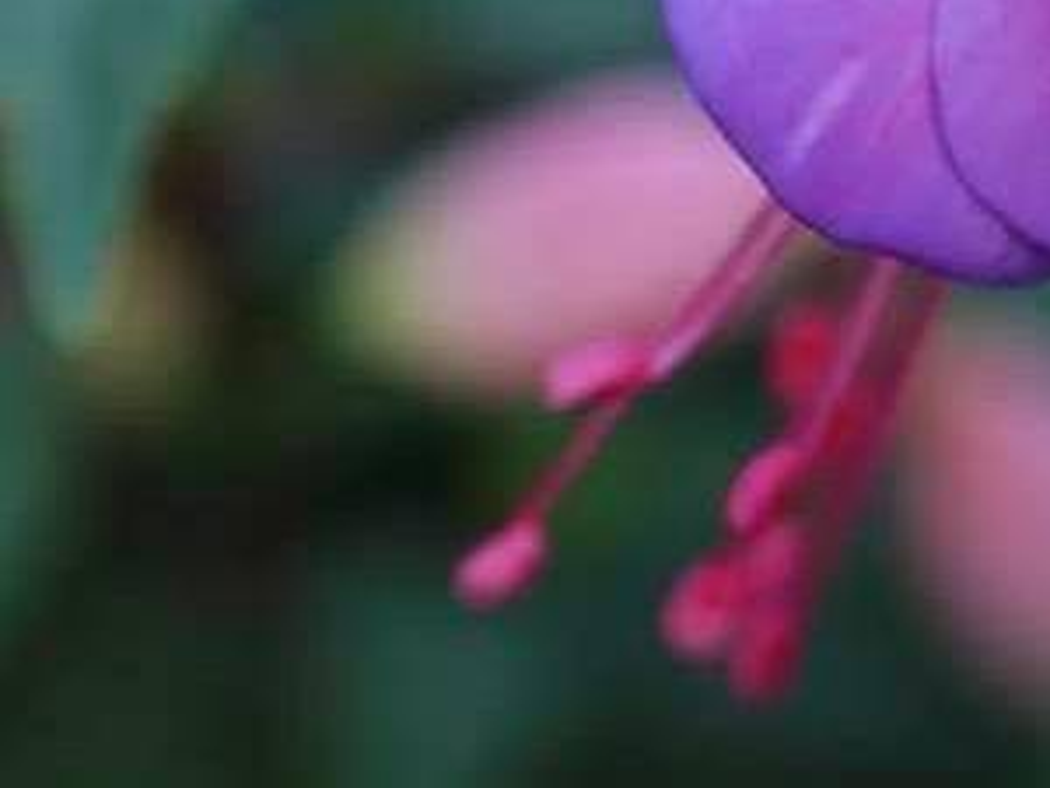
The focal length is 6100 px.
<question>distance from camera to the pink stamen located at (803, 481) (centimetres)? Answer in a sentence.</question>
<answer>From where the picture was taken, the pink stamen located at (803, 481) is about 22.7 centimetres away.</answer>
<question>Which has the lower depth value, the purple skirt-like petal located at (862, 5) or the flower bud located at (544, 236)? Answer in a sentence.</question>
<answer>Looking at the purple skirt-like petal located at (862, 5) and the flower bud located at (544, 236), what sits nearer the lens is the purple skirt-like petal.</answer>
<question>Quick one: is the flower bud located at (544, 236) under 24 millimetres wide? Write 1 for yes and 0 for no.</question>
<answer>1</answer>
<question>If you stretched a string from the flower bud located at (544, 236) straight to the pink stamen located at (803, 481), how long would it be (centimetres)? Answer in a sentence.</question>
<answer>The vector from the flower bud located at (544, 236) to the pink stamen located at (803, 481) has a length of 7.7 centimetres.</answer>
